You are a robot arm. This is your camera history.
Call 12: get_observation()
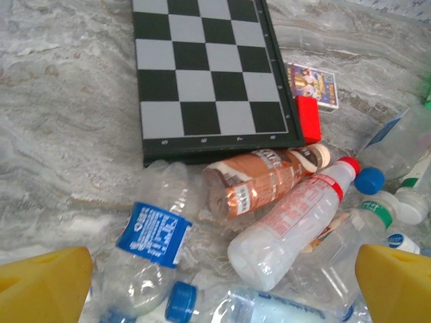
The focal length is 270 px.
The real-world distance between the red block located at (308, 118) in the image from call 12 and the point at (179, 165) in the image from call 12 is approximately 183 millimetres.
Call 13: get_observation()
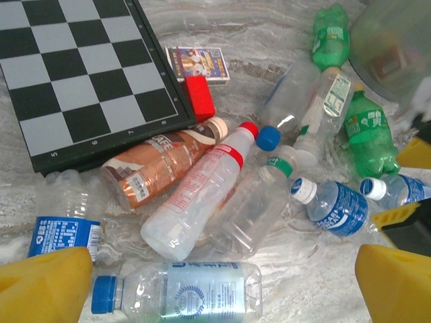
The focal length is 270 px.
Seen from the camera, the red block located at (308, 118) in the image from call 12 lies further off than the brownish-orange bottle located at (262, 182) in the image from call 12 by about 79 millimetres.
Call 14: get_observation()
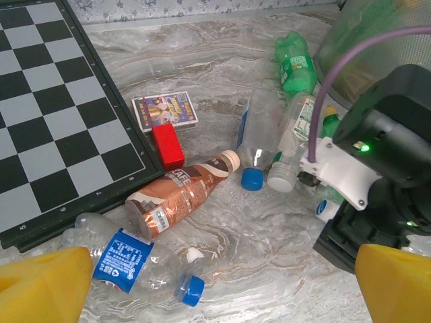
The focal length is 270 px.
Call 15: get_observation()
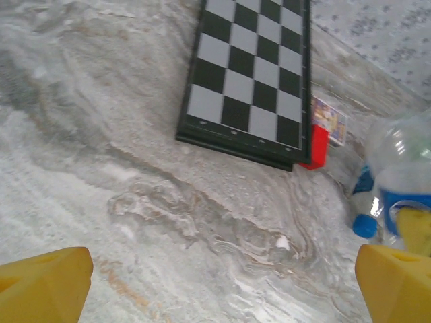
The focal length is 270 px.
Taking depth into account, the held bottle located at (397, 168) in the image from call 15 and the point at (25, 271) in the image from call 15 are 198 millimetres apart.
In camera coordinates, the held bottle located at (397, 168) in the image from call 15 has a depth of 171 millimetres.
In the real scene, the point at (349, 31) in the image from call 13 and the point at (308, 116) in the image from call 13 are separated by 299 millimetres, point to point.
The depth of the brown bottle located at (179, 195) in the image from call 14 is 306 millimetres.
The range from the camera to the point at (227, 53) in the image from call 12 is 316 millimetres.
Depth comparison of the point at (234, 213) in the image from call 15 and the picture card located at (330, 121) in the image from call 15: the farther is the picture card located at (330, 121) in the image from call 15.
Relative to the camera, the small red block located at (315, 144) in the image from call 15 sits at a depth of 384 millimetres.
